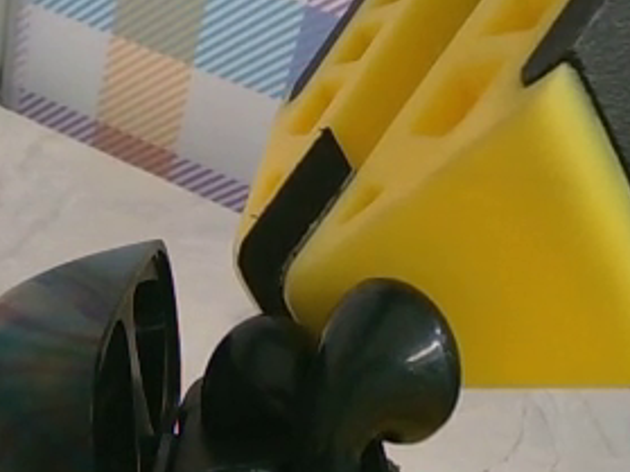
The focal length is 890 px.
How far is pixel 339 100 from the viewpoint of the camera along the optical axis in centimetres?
11.9

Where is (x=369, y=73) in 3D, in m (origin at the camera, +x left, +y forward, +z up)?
(-0.007, 0.118, 0.022)

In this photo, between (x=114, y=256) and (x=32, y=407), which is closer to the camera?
(x=32, y=407)

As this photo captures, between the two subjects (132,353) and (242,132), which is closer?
(132,353)

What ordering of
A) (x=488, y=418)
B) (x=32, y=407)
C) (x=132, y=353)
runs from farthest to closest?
(x=488, y=418) > (x=132, y=353) > (x=32, y=407)

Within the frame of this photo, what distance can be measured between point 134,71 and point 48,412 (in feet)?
2.551

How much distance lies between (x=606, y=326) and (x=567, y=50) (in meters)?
0.026

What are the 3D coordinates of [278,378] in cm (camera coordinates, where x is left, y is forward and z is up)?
(0.4, 8.6, -1.4)

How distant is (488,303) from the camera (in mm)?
88

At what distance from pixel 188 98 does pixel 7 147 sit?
0.168m

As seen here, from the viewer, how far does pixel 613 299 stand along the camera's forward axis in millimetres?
84

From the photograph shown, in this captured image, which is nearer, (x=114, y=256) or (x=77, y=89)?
(x=114, y=256)

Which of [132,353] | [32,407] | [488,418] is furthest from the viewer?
[488,418]

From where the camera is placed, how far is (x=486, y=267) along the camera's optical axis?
8.7 cm

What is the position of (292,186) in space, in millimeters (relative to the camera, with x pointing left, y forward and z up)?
(3, 115, 6)

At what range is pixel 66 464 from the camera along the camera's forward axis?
63 millimetres

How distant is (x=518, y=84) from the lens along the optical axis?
82 millimetres

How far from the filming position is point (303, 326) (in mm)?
95

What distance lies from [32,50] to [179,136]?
0.173 m

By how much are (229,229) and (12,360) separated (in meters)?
0.641

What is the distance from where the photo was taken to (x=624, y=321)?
0.278 feet

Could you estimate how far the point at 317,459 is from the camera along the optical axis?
0.257 ft

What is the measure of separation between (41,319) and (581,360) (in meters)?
0.051
